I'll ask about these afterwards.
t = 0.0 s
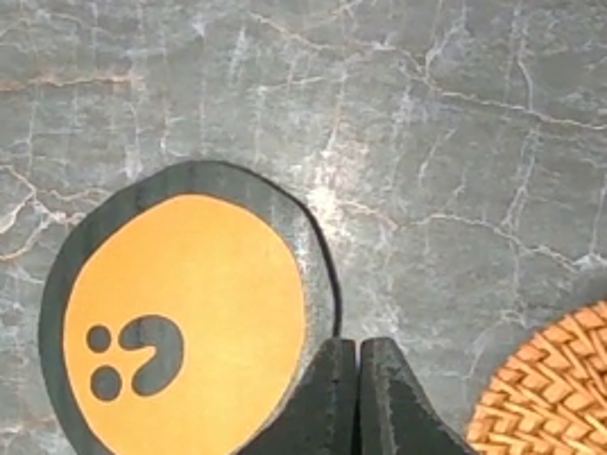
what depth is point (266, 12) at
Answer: 0.257 m.
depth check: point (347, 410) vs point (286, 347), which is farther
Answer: Point (286, 347).
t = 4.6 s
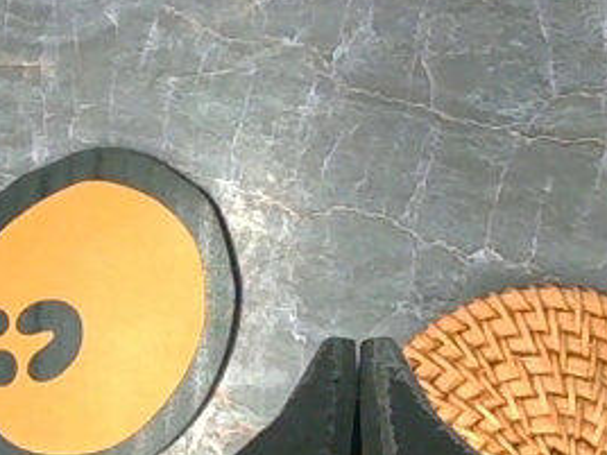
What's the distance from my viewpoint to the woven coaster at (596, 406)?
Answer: 0.223 m.
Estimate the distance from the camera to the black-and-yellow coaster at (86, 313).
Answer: 0.261 m.
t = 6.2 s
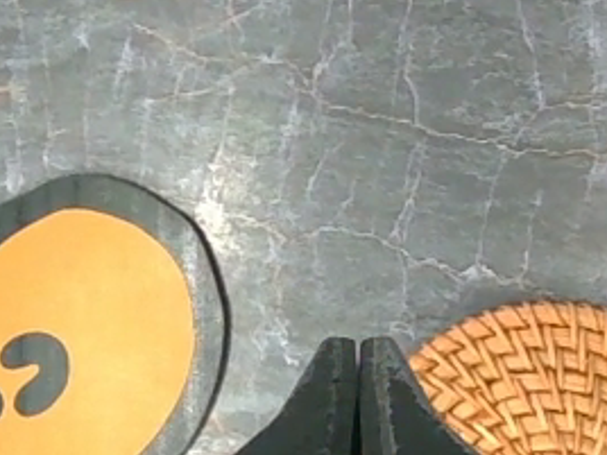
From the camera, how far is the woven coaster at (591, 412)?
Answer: 0.222 m.
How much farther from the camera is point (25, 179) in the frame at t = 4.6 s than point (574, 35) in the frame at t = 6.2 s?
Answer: 0.038 m.
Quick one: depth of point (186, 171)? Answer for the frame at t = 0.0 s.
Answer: 0.262 m.
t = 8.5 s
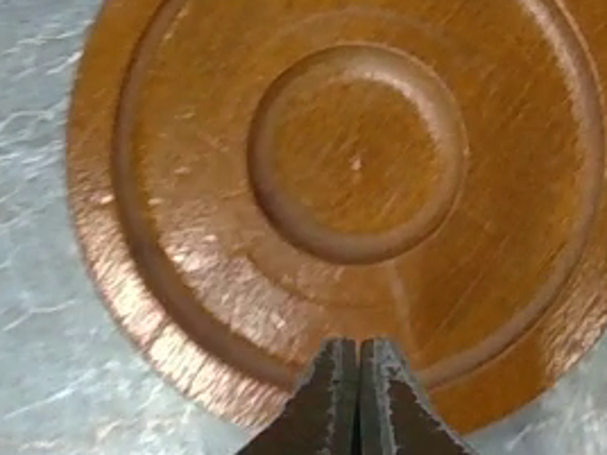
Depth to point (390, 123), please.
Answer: 0.182 m.
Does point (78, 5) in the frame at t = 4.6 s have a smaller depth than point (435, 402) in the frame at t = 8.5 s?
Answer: No.
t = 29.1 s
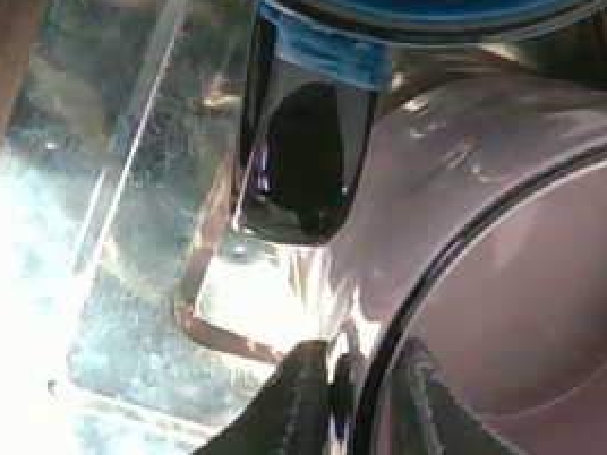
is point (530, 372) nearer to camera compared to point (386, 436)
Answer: No.
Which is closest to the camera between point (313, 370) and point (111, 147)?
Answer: Point (313, 370).
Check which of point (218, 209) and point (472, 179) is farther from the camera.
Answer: Point (218, 209).
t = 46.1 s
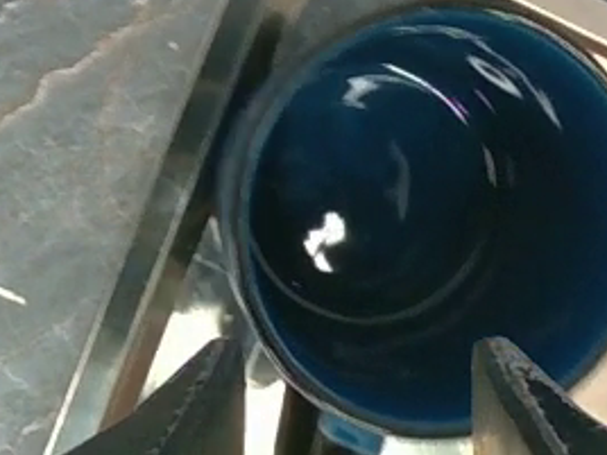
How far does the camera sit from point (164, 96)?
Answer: 0.266 m.
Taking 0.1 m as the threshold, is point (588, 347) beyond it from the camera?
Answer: Yes.
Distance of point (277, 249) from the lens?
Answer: 0.267 m.
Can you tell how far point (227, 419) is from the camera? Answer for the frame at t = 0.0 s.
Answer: 0.256 m.
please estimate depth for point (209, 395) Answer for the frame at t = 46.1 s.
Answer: 0.117 m.
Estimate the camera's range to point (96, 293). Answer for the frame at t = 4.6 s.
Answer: 0.261 m.
